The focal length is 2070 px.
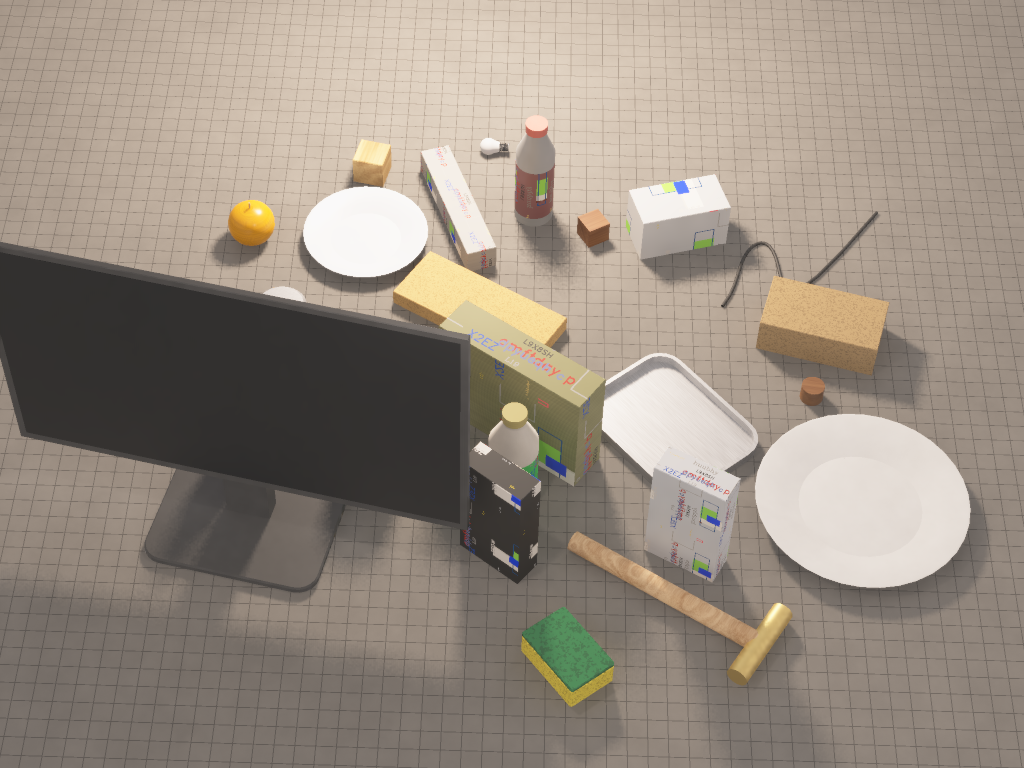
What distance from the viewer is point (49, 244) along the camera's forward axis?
9.280 ft

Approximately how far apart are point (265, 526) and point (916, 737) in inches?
32.06

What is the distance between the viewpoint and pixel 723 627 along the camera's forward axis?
95.82 inches

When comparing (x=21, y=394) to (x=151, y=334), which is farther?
(x=21, y=394)

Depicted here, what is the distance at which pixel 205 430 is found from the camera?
240.5 centimetres

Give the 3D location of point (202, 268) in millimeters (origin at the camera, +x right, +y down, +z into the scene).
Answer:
(-420, -157, 2806)

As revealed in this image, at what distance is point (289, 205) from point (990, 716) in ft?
3.87

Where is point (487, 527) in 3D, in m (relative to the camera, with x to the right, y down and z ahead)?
(-0.029, 0.170, 2.451)

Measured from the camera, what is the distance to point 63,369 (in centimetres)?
238.0

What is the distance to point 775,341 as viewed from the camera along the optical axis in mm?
2714

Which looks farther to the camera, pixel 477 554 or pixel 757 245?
pixel 757 245

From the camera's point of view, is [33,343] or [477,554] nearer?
[33,343]

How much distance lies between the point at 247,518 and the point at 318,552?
10.2 cm

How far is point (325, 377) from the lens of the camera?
7.457 ft

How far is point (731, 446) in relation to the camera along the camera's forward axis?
262.7 centimetres

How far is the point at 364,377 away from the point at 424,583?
345 millimetres

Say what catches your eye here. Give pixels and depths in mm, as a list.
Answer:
- box (691, 513): 2422 mm

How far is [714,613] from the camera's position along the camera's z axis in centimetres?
244.1
